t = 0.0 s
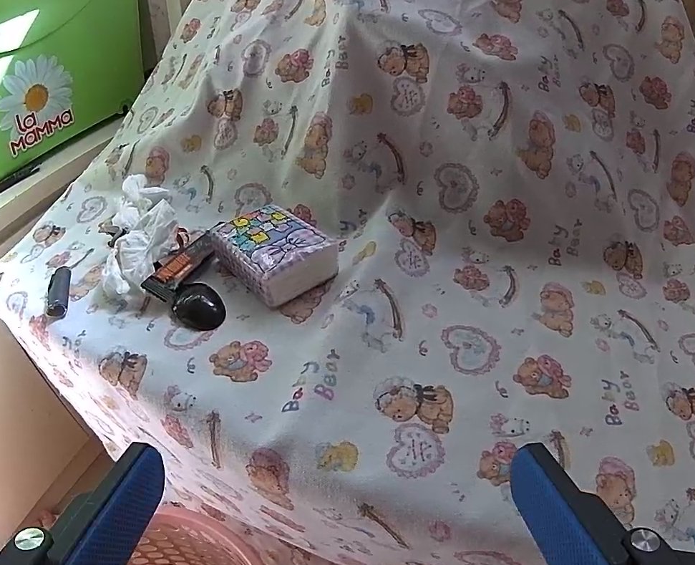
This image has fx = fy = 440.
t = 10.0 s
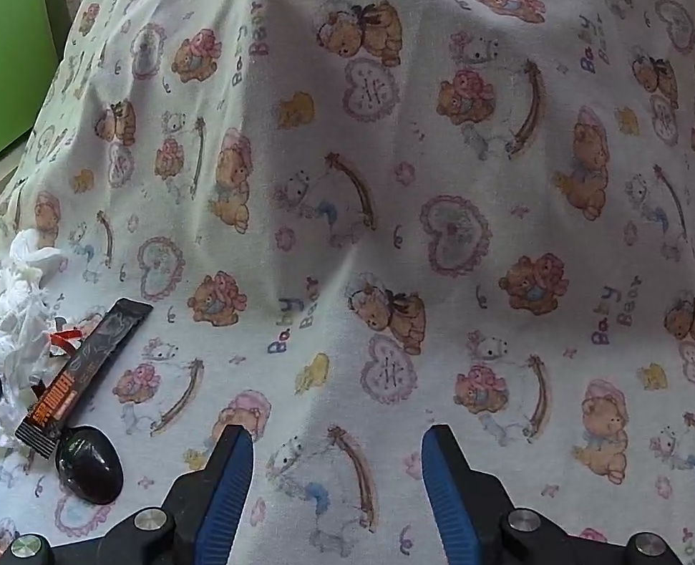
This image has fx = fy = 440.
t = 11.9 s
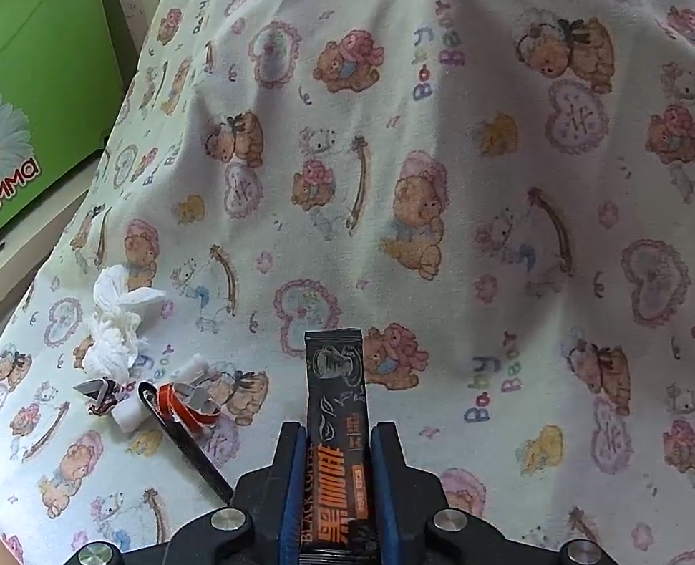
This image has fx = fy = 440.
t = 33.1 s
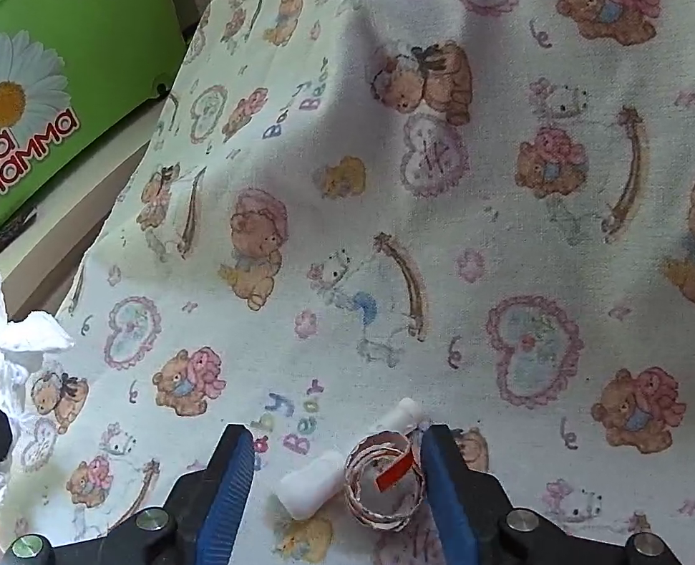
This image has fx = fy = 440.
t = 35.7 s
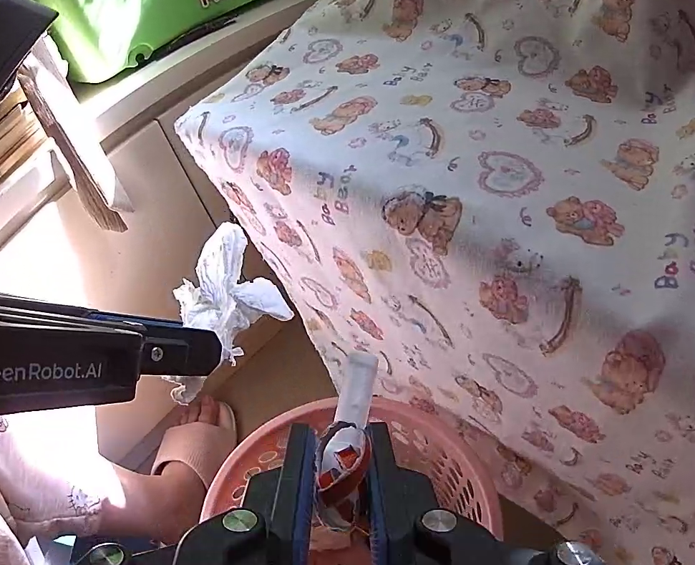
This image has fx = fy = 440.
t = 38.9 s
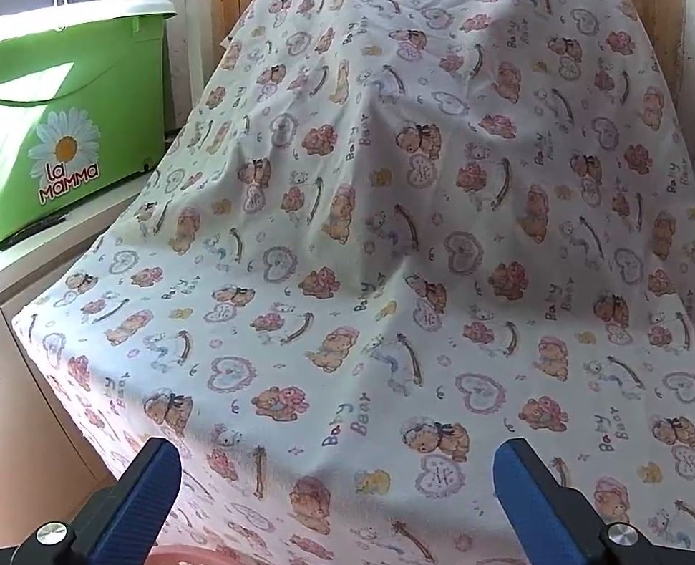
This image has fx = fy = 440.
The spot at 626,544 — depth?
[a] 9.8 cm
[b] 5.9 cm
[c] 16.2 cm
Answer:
b
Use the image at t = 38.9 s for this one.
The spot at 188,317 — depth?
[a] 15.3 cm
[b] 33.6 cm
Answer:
b
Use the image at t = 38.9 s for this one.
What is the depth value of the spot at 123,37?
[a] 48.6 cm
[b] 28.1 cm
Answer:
a
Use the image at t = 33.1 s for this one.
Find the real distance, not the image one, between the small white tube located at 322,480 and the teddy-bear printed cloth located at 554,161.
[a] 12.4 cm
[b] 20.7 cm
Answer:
a
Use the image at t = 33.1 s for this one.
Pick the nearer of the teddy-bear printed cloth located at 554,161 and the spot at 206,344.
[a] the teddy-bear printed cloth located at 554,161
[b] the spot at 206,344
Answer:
a
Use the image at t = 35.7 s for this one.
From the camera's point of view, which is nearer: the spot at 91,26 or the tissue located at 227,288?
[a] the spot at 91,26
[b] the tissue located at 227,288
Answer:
b
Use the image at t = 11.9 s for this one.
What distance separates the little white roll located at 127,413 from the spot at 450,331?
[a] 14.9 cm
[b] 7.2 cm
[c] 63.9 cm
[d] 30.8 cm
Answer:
a
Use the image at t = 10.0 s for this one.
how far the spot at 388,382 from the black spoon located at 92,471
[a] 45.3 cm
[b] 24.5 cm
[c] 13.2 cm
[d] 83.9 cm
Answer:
c
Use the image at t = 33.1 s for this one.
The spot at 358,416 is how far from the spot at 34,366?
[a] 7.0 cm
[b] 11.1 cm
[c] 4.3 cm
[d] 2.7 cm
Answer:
b
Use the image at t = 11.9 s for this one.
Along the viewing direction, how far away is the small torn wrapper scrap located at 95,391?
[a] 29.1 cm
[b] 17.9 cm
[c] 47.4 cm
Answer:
b
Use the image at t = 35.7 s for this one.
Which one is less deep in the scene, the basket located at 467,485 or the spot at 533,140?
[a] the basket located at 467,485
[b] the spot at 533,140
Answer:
b
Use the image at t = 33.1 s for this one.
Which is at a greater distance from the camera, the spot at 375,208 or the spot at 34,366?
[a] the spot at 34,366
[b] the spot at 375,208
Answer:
b
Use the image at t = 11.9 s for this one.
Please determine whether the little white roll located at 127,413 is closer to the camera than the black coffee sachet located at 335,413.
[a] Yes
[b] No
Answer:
b
